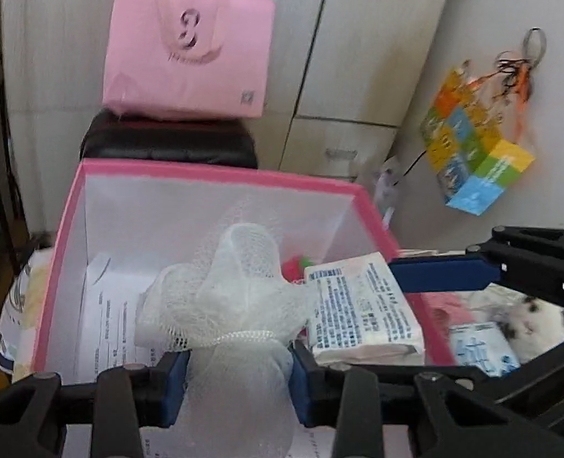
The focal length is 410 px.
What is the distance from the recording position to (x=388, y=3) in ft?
2.876

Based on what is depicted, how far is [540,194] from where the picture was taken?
0.692 m

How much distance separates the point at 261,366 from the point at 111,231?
195 millimetres

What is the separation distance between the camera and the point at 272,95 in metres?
0.966

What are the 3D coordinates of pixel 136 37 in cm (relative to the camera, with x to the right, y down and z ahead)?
(-26.1, -36.5, 67.1)

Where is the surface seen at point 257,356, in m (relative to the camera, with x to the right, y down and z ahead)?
(-0.008, 0.043, 0.133)

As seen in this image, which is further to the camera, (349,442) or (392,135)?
(392,135)

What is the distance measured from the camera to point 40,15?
64.6 centimetres

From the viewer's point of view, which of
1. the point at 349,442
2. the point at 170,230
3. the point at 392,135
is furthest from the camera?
the point at 392,135

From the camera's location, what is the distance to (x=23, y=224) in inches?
39.93

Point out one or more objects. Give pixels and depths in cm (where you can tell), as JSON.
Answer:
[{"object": "white plush", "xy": [529, 318], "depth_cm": 33.4}, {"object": "blue-white packet", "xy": [481, 350], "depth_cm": 33.8}, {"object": "pink bag", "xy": [186, 55], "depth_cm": 71.1}, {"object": "white mesh bath pouf", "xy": [225, 292]}, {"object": "black case", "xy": [170, 141], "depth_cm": 75.4}, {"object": "tissue pack", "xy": [361, 308], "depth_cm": 15.3}]

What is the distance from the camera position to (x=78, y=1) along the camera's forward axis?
660 millimetres

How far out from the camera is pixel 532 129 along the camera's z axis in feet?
2.335

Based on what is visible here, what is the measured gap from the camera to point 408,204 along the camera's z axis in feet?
3.740

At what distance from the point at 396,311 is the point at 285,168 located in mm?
1009

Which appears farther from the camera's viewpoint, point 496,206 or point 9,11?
point 496,206

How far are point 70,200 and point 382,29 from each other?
37.10 inches

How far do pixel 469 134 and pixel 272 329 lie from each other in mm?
764
